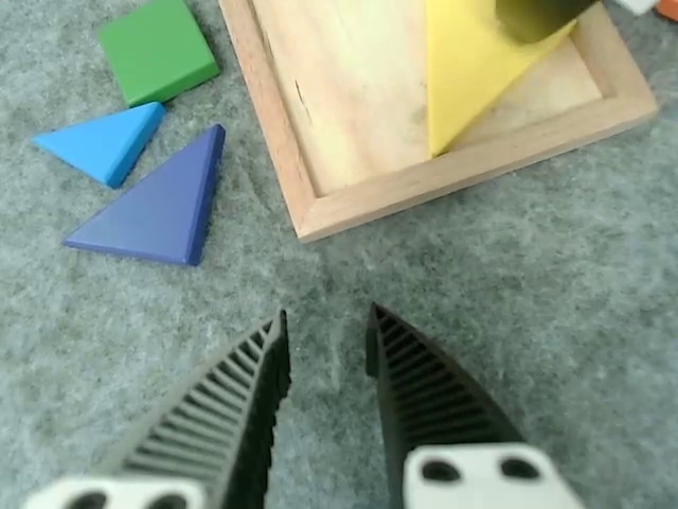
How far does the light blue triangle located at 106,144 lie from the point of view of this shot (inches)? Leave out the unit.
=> 6
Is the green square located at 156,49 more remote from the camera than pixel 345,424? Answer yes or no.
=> Yes
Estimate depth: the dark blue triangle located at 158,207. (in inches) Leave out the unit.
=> 6
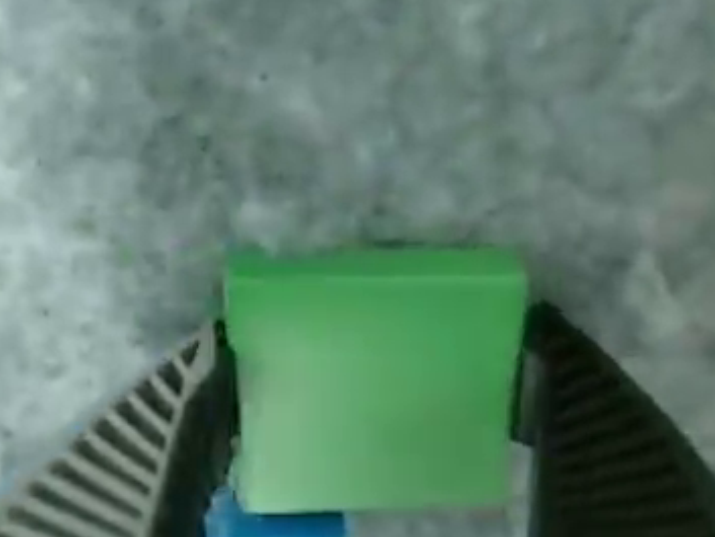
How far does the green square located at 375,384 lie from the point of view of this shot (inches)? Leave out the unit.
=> 5
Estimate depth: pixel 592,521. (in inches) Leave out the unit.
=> 4
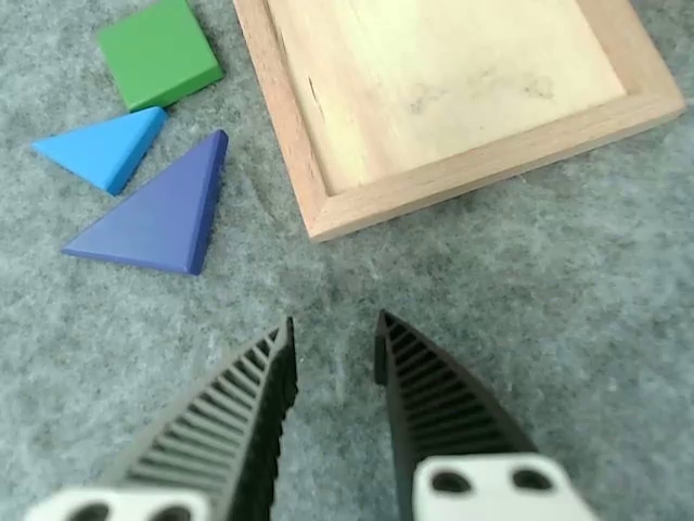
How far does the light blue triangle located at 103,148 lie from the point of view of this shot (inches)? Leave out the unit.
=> 6
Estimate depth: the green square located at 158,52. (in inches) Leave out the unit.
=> 6
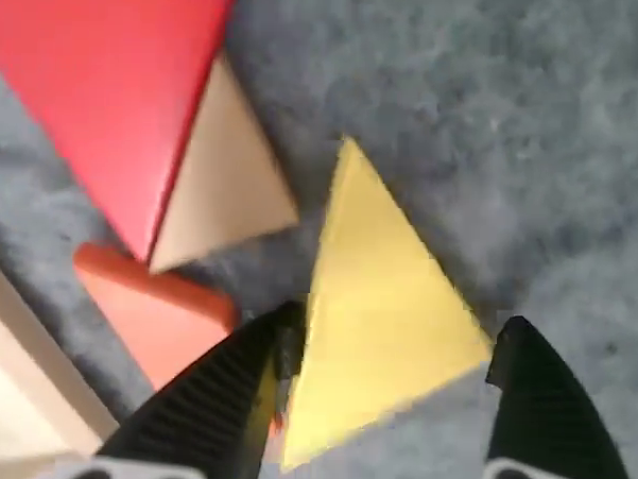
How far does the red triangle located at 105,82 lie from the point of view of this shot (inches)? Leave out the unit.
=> 3
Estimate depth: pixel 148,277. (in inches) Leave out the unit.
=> 4
